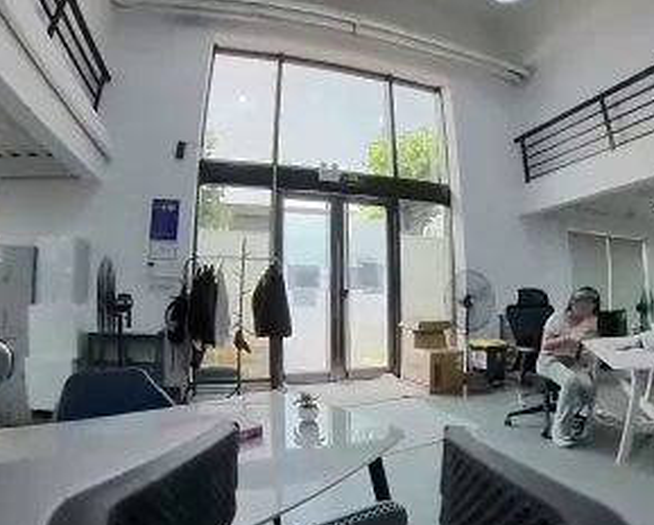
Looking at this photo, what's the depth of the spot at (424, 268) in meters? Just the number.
4.73
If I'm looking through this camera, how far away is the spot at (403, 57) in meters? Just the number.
4.74
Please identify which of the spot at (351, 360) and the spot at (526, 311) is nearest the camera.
spot at (526, 311)
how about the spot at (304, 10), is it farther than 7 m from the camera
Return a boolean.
false
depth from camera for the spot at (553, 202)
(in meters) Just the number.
4.33
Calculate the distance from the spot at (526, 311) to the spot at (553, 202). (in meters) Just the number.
2.53
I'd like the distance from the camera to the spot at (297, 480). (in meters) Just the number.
0.62
